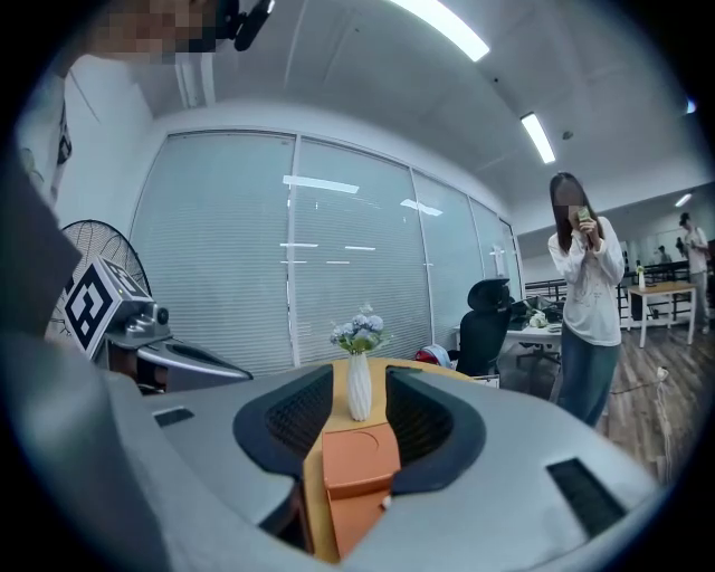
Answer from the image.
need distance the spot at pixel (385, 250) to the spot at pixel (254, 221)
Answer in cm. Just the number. 92.2
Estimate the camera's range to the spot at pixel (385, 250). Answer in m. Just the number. 1.252
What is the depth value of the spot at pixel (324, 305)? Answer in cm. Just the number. 102.3
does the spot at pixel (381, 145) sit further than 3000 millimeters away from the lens no
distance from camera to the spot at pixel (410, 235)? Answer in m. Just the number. 1.379
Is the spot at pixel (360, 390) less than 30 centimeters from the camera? no
